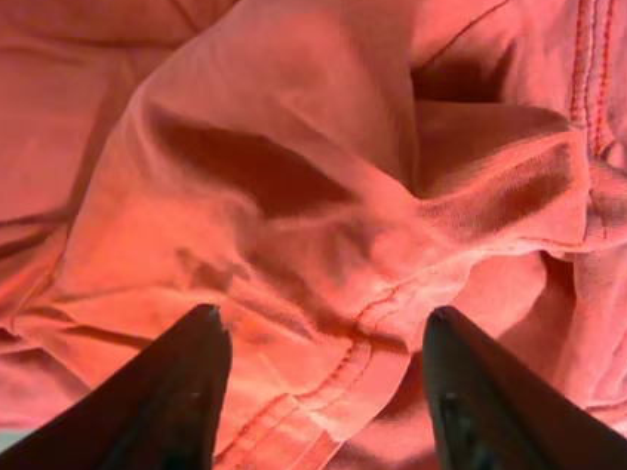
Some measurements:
jaws-to-red garment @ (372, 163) translation (mm; use signs: + is right and down and forward): 11, -37, 26
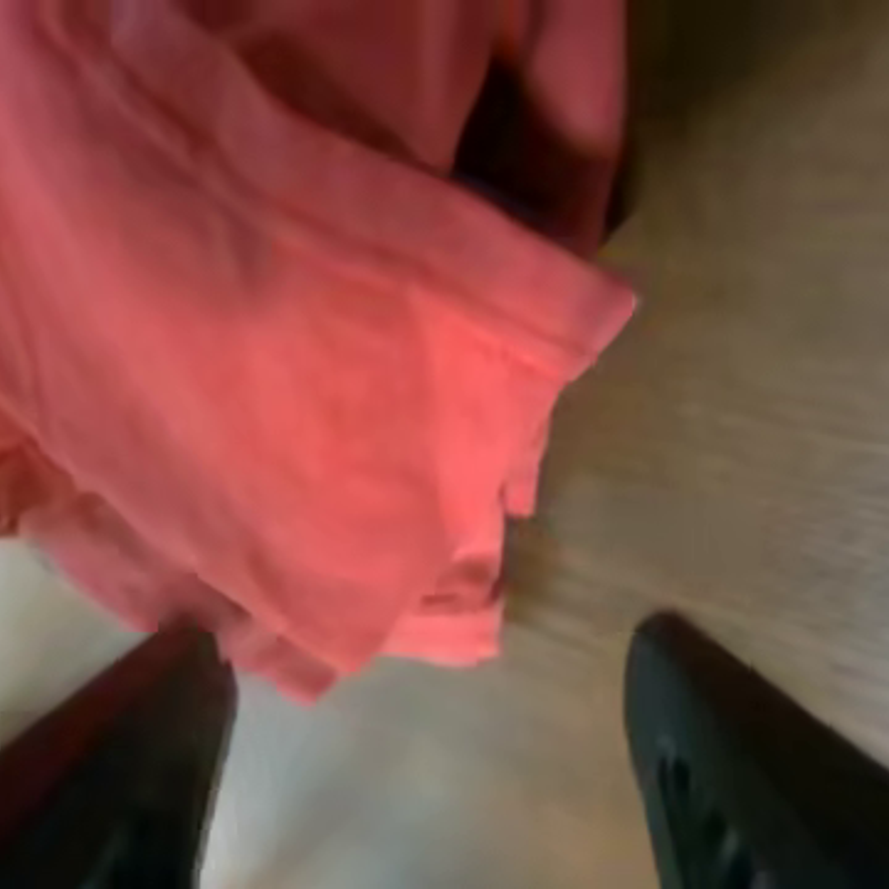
jaws-to-red garment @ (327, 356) translation (mm; count right and down and forward as positive): -16, -30, 51
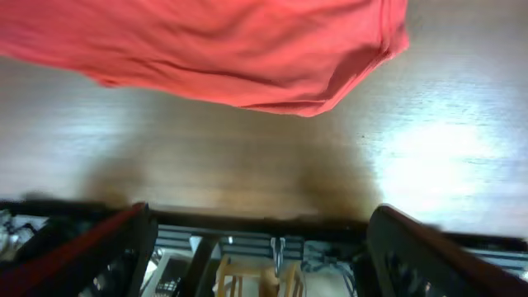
jaws-to-red garment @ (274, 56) translation (mm; use signs: + is right and down and forward): 12, -42, 217
